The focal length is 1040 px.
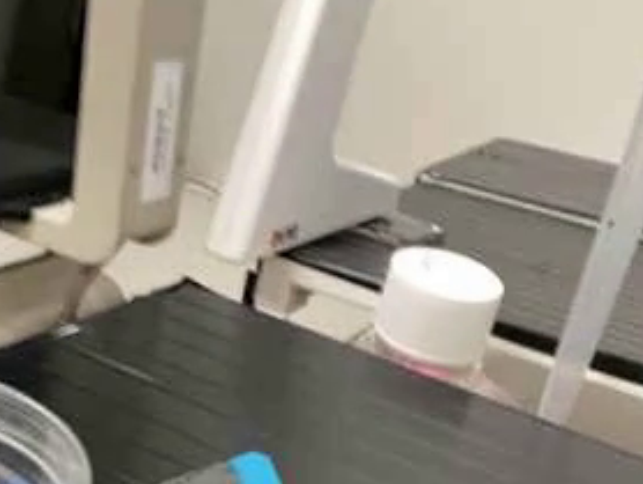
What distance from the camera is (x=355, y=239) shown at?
0.508 m

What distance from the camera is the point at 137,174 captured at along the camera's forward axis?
40.2 cm

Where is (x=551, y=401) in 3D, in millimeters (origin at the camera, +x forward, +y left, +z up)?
(375, -82, -57)

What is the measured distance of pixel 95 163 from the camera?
397 millimetres

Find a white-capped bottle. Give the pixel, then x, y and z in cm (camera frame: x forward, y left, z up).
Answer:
(438,306), at (35.7, -4.0, -2.2)

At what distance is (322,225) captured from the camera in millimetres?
483

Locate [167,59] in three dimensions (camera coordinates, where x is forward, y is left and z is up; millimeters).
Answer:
(400, 58, 69)

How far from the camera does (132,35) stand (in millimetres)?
381

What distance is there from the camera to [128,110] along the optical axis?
38.8cm

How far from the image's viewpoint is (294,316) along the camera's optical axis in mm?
468

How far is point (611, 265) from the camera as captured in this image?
1.185ft
